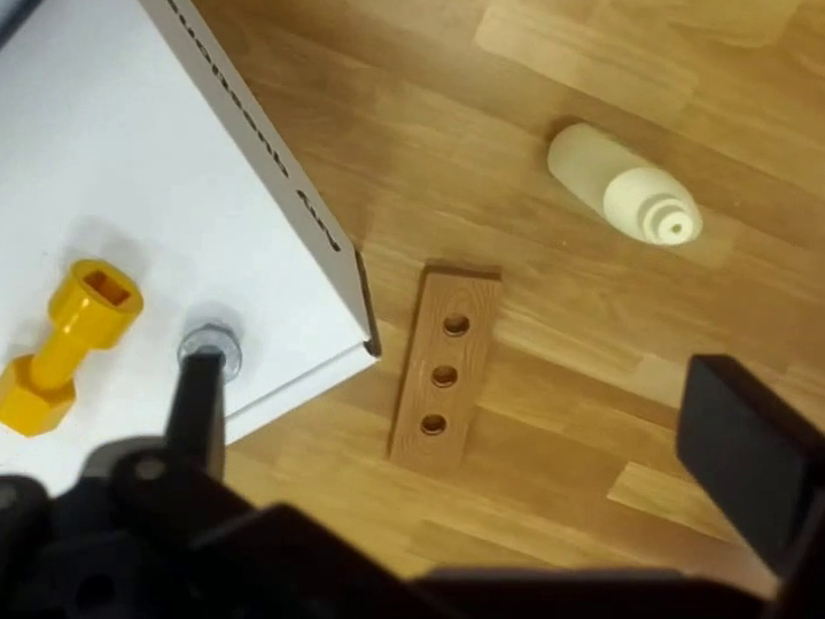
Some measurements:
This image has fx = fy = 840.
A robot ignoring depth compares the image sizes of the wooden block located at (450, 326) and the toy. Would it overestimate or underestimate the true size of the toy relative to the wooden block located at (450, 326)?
overestimate
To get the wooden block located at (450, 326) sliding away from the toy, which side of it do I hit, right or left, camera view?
left
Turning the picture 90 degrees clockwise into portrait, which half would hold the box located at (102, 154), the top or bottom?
top
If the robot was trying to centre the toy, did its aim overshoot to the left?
no
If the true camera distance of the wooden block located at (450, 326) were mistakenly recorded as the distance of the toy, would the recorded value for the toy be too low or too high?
too high
